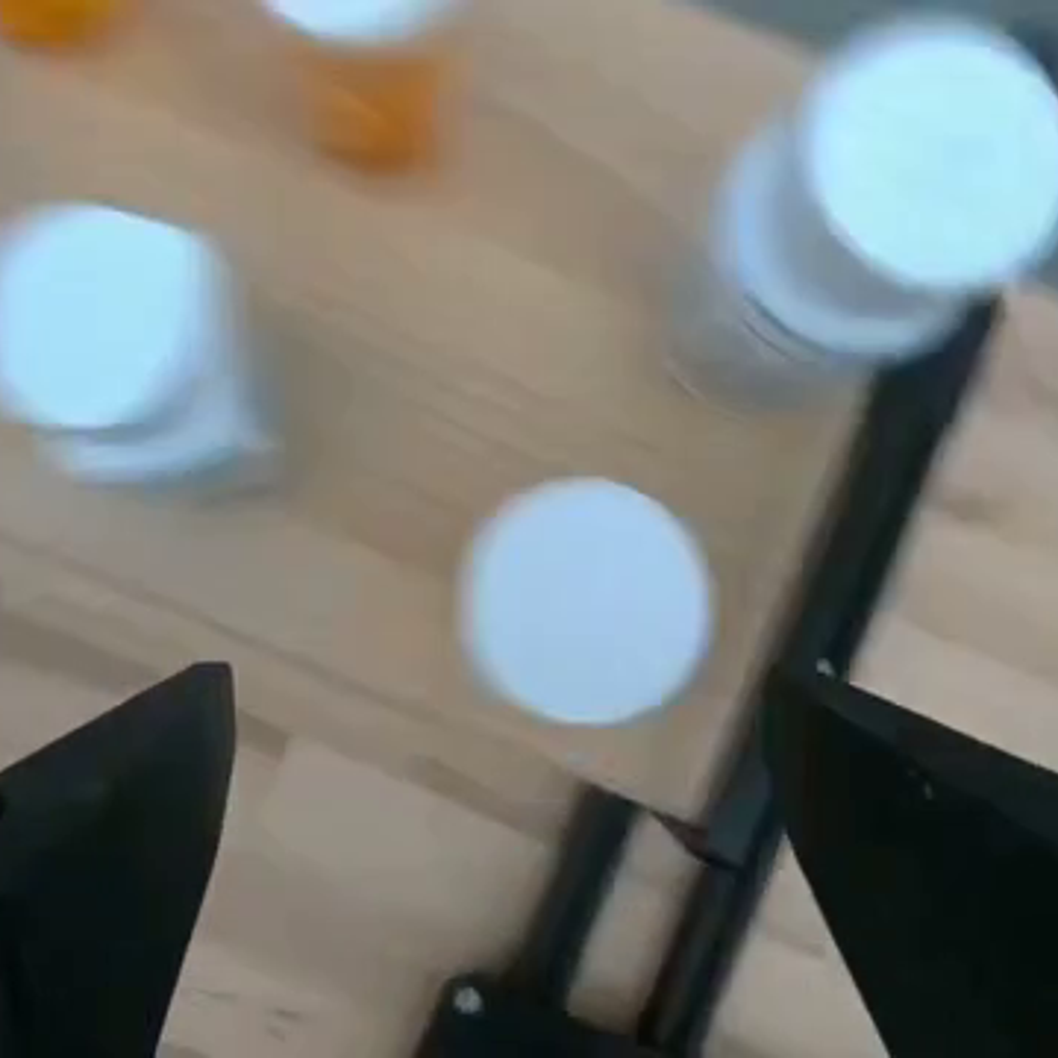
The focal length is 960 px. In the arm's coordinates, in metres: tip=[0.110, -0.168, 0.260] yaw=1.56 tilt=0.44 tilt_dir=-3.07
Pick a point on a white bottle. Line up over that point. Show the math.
White bottle: pixel (891, 204)
Where the gripper would land: (491, 662)
Offset right in the image ≈ 0.065 m
Offset up in the image ≈ 0.077 m
Image right, in the arm's axes = (cos(yaw), sin(yaw)) = (cos(1.56), sin(1.56)) = (0.011, 1.000)
Image up, in the arm's axes = (-sin(yaw), cos(yaw)) = (-1.000, 0.011)
Move = offset right · image right + offset up · image up = 0.065 · (0.011, 1.000) + 0.077 · (-1.000, 0.011) = (-0.076, 0.066) m
Target = tip + move = (0.110, -0.168) + (-0.076, 0.066) = (0.034, -0.102) m
Distance to move = √((-0.076)² + 0.066²) = 0.101 m
Lined up already (within 0.02 m)? 0.101 ≥ 0.02, so no
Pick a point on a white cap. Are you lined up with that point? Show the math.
White cap: pixel (586, 606)
Where the gripper would land: (491, 662)
Offset right in the image ≈ 0.018 m
Offset up in the image ≈ 0.010 m
Image right, in the arm's axes = (cos(yaw), sin(yaw)) = (cos(1.56), sin(1.56)) = (0.011, 1.000)
Image up, in the arm's axes = (-sin(yaw), cos(yaw)) = (-1.000, 0.011)
Move = offset right · image right + offset up · image up = 0.018 · (0.011, 1.000) + 0.010 · (-1.000, 0.011) = (-0.010, 0.018) m
Target = tip + move = (0.110, -0.168) + (-0.010, 0.018) = (0.100, -0.150) m
Distance to move = √((-0.010)² + 0.018²) = 0.021 m
Lined up (within 0.02 m)? 0.021 ≥ 0.02, so no
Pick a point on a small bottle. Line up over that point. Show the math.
Small bottle: pixel (110, 362)
Where the gripper would land: (491, 662)
Offset right in the image ≈ -0.065 m
Offset up in the image ≈ 0.050 m
Image right, in the arm's axes = (cos(yaw), sin(yaw)) = (cos(1.56), sin(1.56)) = (0.011, 1.000)
Image up, in the arm's axes = (-sin(yaw), cos(yaw)) = (-1.000, 0.011)
Move = offset right · image right + offset up · image up = -0.065 · (0.011, 1.000) + 0.050 · (-1.000, 0.011) = (-0.051, -0.064) m
Target = tip + move = (0.110, -0.168) + (-0.051, -0.064) = (0.059, -0.232) m
Distance to move = √((-0.051)² + (-0.064)²) = 0.082 m
Lined up already (within 0.02 m)? 0.082 ≥ 0.02, so no
